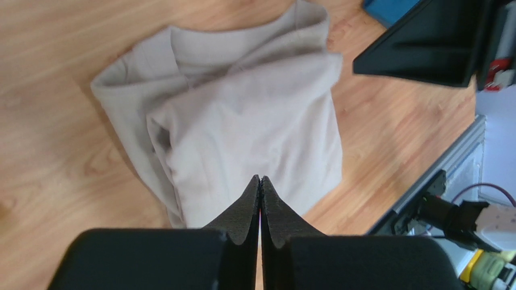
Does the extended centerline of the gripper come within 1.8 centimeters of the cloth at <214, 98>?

No.

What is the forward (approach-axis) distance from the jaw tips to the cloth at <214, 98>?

9.1 centimeters.

